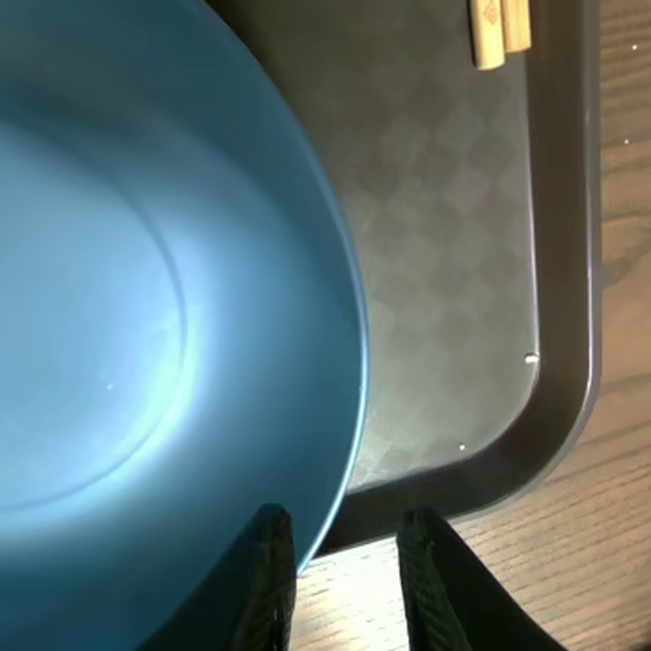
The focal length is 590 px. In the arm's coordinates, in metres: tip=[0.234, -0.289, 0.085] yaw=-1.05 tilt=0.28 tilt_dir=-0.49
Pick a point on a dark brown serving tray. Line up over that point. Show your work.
Dark brown serving tray: pixel (458, 145)
Going straight down, the gripper lands at: (290, 409)
Error right in the image: about 0.056 m
Error up in the image: about 0.060 m
Image right, in the arm's axes = (cos(yaw), sin(yaw)) = (cos(-1.05), sin(-1.05)) = (0.498, -0.867)
Image up, in the arm's axes = (-sin(yaw), cos(yaw)) = (0.867, 0.498)
Move = error right * image right + error up * image up = 0.056 * (0.498, -0.867) + 0.060 * (0.867, 0.498) = (0.080, -0.019) m
Goal = tip + move = (0.234, -0.289) + (0.080, -0.019) = (0.314, -0.308) m
Length of the move = sqrt(0.080^2 + (-0.019)^2) = 0.082 m
Lined up already (within 0.02 m)? 0.082 >= 0.02, so no
